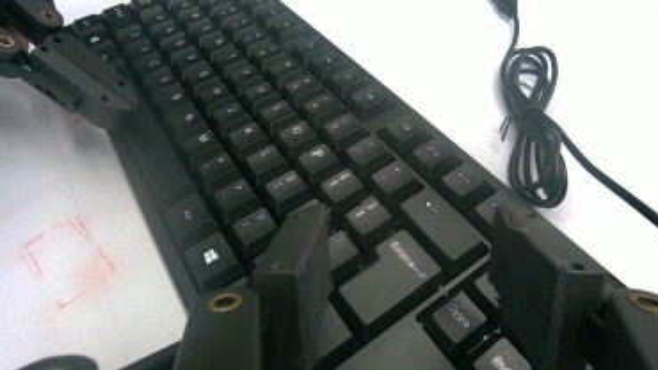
For a robot that picked up the keyboard near x=271, y=132, which way would it carry it to reach the key near x=433, y=221, left or right in the frame?
Answer: Right
Compared with 0.03 m, is the key near x=433, y=221 wider?
Answer: No
Tell me if the keyboard near x=271, y=132 is up or down from the key near x=433, y=221 in this photo.
Answer: Up
